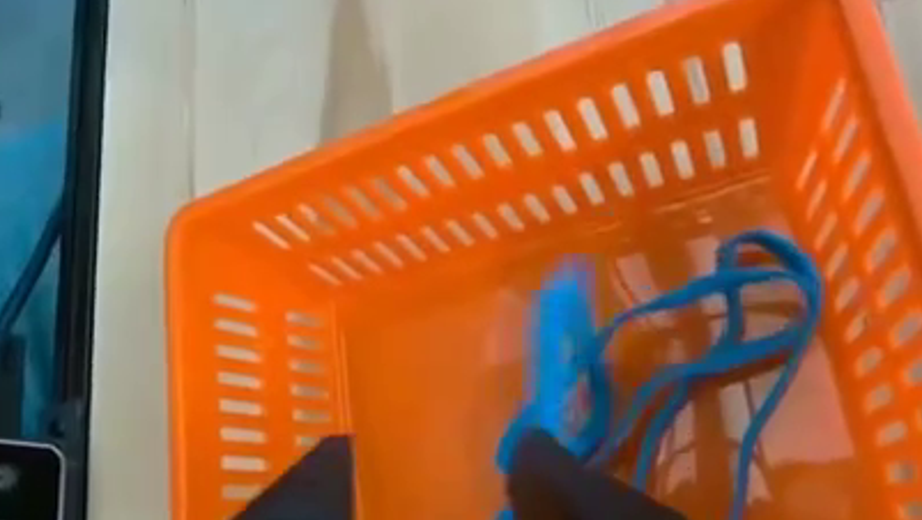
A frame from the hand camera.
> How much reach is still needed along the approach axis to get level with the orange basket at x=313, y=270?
4.2 in.
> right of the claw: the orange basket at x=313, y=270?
No.
